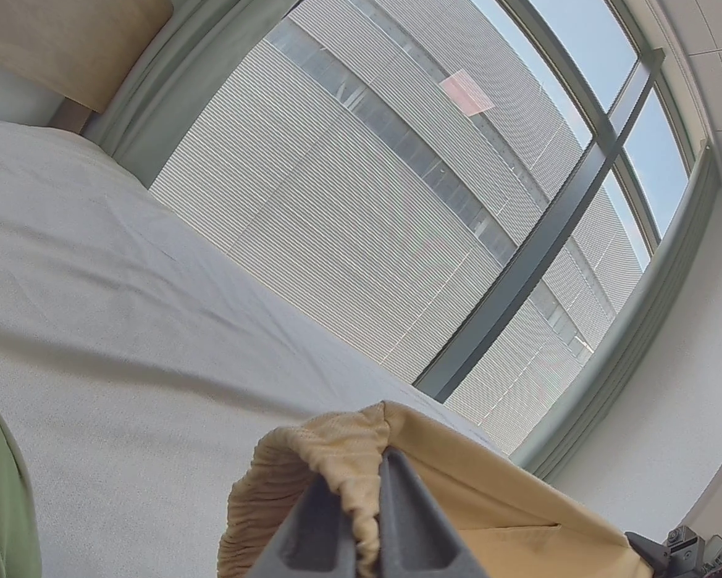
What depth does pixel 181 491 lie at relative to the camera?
0.20m

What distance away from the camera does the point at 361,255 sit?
1204 millimetres

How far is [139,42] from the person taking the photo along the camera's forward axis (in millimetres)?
649

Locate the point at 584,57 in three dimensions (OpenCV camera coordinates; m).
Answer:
(1.215, -1.245, 1.262)

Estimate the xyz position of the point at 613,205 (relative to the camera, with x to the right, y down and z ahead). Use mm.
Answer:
(1450, -467, 1509)

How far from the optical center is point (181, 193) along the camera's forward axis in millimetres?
952

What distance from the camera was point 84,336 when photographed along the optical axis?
0.788 ft

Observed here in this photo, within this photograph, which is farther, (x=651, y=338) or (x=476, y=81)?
(x=651, y=338)

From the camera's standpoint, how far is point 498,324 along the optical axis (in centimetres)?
131.9

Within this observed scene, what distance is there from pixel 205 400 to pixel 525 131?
1584 millimetres

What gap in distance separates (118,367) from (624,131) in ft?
6.98

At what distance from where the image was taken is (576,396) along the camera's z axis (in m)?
1.47

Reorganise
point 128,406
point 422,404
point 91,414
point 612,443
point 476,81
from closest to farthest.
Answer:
1. point 91,414
2. point 128,406
3. point 422,404
4. point 476,81
5. point 612,443

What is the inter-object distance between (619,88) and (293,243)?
209.5cm

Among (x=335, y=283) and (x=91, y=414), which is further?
(x=335, y=283)

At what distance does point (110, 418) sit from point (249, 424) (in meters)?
0.16

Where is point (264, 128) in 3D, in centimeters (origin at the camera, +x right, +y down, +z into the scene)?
(-32.8, -54.0, 98.4)

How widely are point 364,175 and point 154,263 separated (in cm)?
82.4

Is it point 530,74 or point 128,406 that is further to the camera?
point 530,74

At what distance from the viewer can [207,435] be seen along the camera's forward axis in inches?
10.73

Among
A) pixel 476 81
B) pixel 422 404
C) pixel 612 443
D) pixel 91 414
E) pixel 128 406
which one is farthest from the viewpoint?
pixel 612 443

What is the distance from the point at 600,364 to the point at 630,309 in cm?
36.7

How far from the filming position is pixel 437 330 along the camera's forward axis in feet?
4.59
